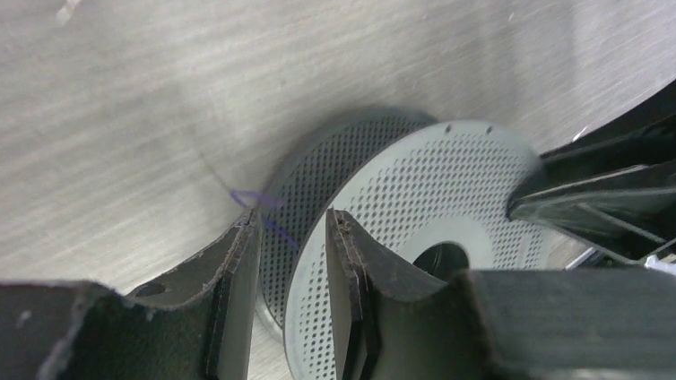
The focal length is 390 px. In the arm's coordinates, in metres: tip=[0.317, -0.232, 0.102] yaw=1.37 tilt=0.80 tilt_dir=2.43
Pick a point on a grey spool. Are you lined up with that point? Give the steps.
Grey spool: at (425, 195)
Spot straight below the gripper: (228, 170)
Error right in the picture ≈ 0.090 m
Error up in the picture ≈ -0.009 m
Picture right, in the arm's axes = (cos(yaw), sin(yaw)) = (cos(1.37), sin(1.37)) = (0.199, 0.980)
Picture up, in the arm's axes = (-sin(yaw), cos(yaw)) = (-0.980, 0.199)
Move = error right · picture right + error up · picture up = 0.090 · (0.199, 0.980) + (-0.009) · (-0.980, 0.199) = (0.027, 0.086) m
Goal = tip + move = (0.317, -0.232) + (0.027, 0.086) = (0.344, -0.146) m
Distance to move = √(0.027² + 0.086²) = 0.090 m
Lined up (within 0.02 m)? 0.090 ≥ 0.02, so no
